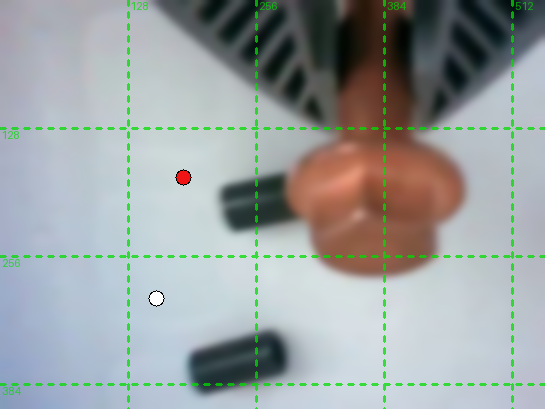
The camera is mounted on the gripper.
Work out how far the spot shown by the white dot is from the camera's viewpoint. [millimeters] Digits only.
265

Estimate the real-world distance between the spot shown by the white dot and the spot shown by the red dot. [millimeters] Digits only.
85

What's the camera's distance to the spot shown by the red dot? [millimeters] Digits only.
278

